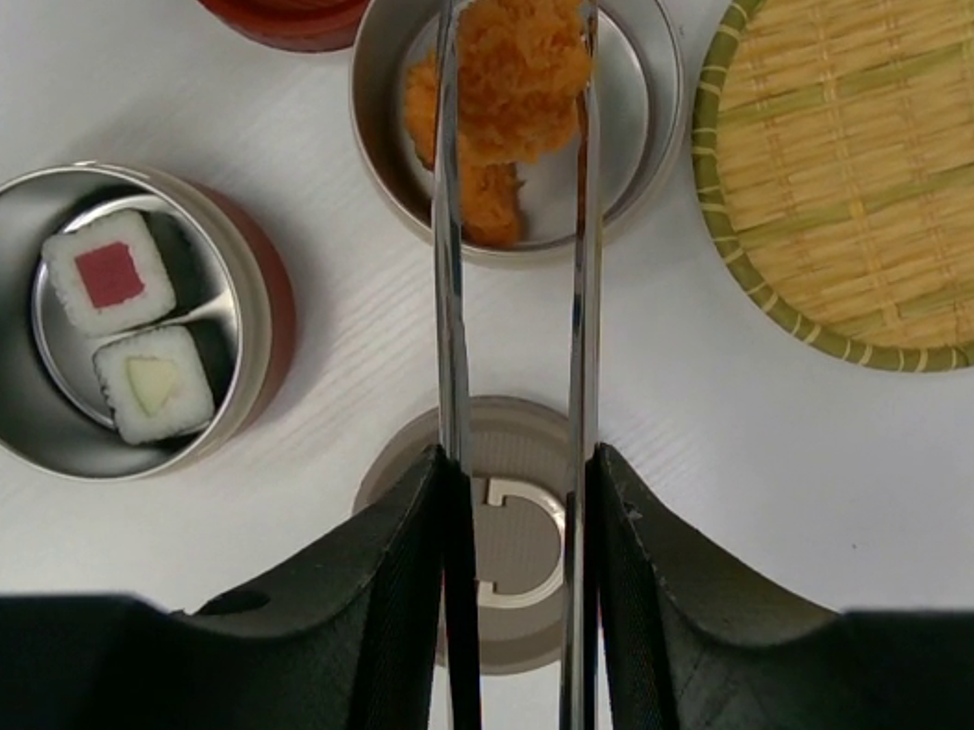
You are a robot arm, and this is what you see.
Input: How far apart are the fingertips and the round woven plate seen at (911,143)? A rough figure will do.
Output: approx 225 mm
